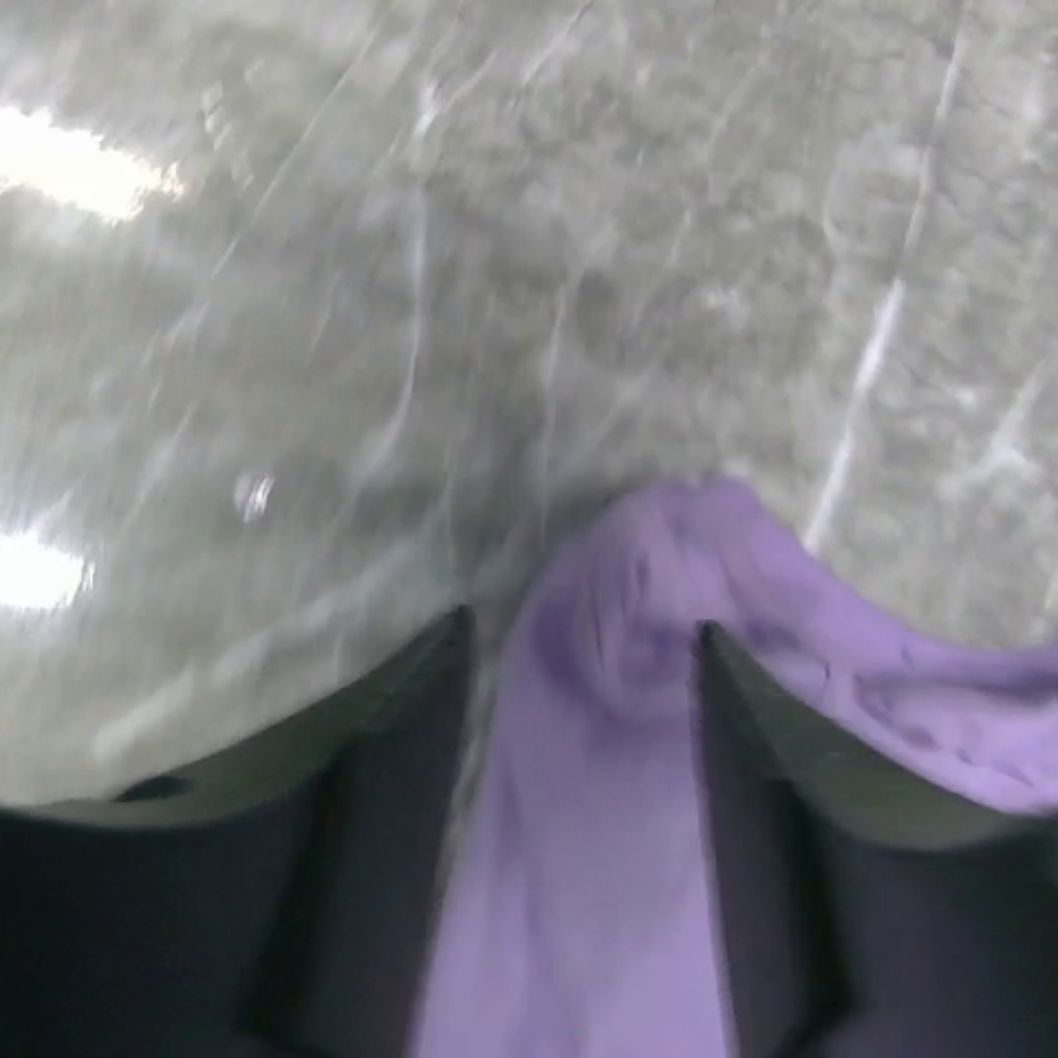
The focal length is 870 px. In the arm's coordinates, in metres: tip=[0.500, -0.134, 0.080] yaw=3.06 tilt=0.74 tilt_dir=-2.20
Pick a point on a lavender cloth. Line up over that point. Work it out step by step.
Lavender cloth: pixel (571, 953)
Spot straight below the gripper: (476, 540)
Error right in the picture: about 0.026 m
Error up in the picture: about -0.133 m
Picture right, in the arm's axes = (cos(yaw), sin(yaw)) = (cos(3.06), sin(3.06)) = (-0.997, 0.082)
Picture up, in the arm's axes = (-sin(yaw), cos(yaw)) = (-0.082, -0.997)
Move = error right * picture right + error up * picture up = 0.026 * (-0.997, 0.082) + (-0.133) * (-0.082, -0.997) = (-0.015, 0.135) m
Goal = tip + move = (0.500, -0.134) + (-0.015, 0.135) = (0.485, 0.001) m
Distance to move = sqrt((-0.015)^2 + 0.135^2) = 0.136 m
Lined up already (within 0.02 m)? 0.136 >= 0.02, so no
